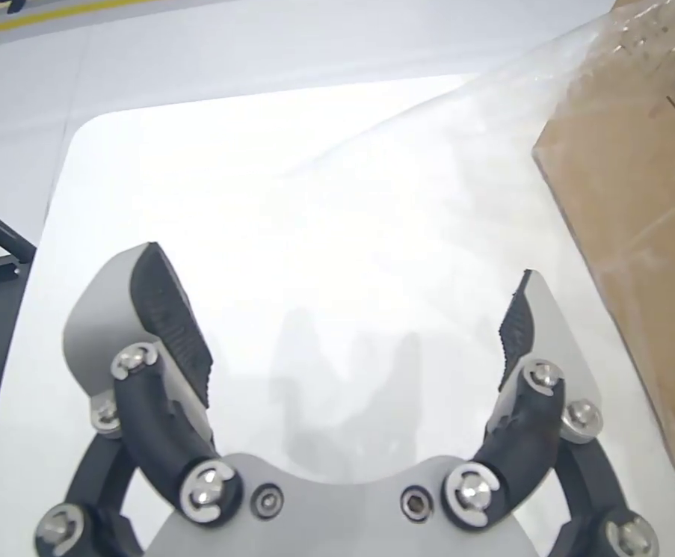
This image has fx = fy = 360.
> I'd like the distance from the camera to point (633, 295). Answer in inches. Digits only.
7.9
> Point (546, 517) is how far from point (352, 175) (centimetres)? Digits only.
23.7
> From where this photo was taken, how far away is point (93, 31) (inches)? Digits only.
56.0
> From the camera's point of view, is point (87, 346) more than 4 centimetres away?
yes
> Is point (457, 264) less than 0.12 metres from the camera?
no
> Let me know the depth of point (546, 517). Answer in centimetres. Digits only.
17.2
